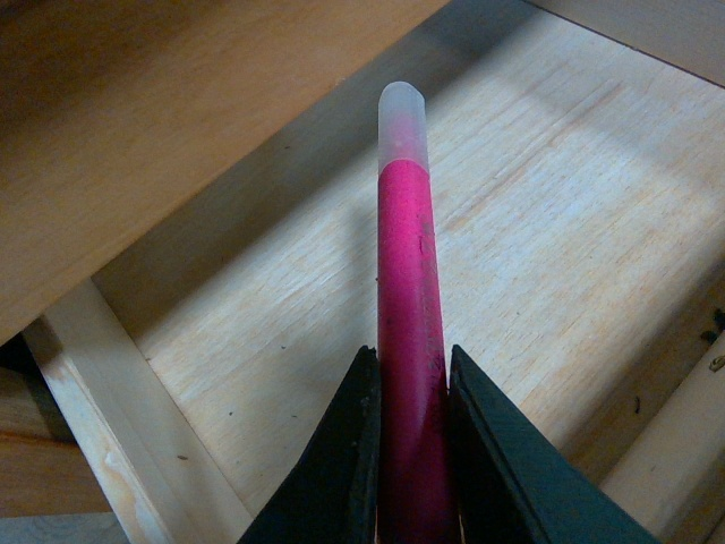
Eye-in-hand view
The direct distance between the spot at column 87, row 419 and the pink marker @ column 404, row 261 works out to 12.4 centimeters.
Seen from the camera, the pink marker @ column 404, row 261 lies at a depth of 11.0 centimeters.
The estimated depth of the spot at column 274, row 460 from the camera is 20.7 centimeters.
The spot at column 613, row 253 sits 22.3 centimeters from the camera.
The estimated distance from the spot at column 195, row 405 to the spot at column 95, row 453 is 7.2 centimeters.
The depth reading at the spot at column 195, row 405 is 21.9 centimeters.
